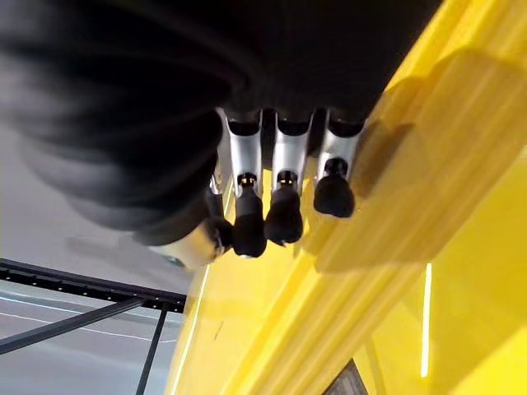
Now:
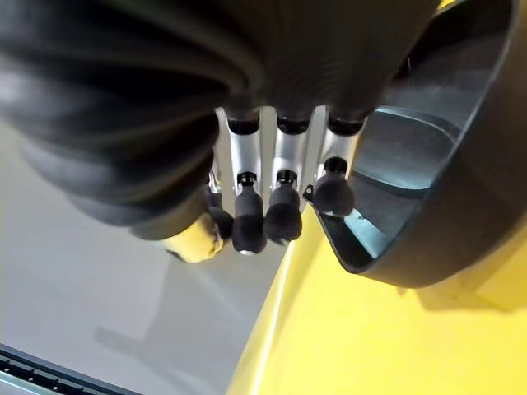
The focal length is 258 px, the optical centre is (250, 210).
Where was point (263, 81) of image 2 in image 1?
on the gripper
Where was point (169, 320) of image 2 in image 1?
hidden
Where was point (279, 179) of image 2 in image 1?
on the gripper
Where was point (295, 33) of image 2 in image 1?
on the gripper
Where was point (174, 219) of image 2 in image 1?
on the gripper
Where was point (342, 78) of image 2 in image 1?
on the gripper
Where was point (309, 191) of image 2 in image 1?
on the gripper
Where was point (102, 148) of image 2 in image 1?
on the gripper
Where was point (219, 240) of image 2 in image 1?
on the gripper
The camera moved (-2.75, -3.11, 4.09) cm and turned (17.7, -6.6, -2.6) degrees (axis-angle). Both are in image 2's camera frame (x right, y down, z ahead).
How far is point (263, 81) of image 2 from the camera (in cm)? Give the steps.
Match in image 1: it moves with the camera, so can't triangulate
Estimated depth: about 7.9 cm
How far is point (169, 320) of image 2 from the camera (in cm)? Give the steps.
Match in image 1: hidden, so can't triangulate
Estimated depth: about 89.2 cm
